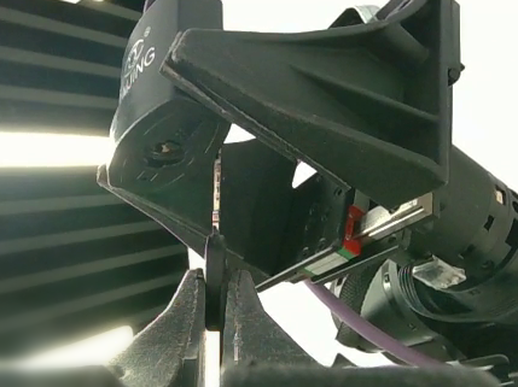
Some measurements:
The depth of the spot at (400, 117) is 0.145 m.
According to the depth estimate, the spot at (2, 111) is 1.994 m from the camera.
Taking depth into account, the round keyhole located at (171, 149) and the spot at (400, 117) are 0.070 m apart.
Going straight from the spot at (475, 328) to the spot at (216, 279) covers 0.173 m.
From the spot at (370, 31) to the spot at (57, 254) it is 2.203 m.
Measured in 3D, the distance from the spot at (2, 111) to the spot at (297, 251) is 2.152 m.
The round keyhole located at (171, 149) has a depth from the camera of 0.146 m.
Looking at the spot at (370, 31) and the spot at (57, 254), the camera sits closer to the spot at (370, 31).
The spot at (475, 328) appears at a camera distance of 0.241 m.
